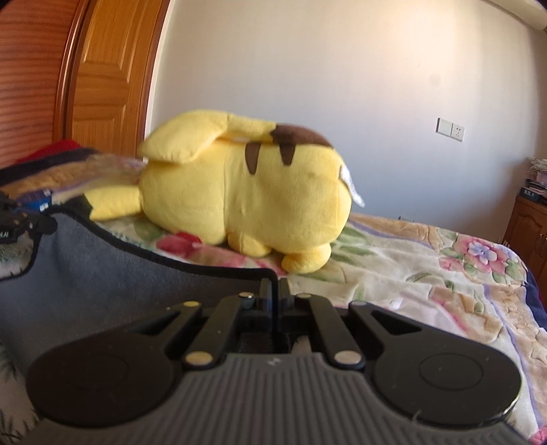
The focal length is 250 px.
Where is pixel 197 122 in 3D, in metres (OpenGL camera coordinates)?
(-0.125, 0.166, -0.374)

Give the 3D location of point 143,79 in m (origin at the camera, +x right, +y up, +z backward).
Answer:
(-0.883, 0.968, -1.325)

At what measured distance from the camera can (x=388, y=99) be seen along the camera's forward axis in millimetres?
1089

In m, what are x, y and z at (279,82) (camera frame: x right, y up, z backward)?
(0.021, 0.772, -1.223)

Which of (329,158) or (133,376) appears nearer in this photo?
(133,376)

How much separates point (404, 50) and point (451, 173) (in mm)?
705

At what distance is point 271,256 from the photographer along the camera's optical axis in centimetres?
40.9

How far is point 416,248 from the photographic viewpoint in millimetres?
500

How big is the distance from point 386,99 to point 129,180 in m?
1.204

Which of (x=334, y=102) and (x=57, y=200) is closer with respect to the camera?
(x=57, y=200)

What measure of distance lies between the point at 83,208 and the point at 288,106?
117.0 cm

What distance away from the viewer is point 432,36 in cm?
87.5

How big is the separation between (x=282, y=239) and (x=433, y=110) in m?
1.210

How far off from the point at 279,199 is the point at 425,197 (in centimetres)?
115.5

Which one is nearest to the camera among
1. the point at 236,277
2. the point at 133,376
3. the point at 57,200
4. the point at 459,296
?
the point at 133,376

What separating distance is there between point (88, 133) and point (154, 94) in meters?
0.588

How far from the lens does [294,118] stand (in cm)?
127.1

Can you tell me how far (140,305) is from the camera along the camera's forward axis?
0.552ft

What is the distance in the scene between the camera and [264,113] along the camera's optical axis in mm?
1310

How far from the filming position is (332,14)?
1.001m

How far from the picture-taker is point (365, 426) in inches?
1.33

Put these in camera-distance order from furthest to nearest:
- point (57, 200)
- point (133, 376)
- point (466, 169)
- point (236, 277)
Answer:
point (466, 169), point (57, 200), point (236, 277), point (133, 376)

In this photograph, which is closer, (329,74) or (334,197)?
(334,197)
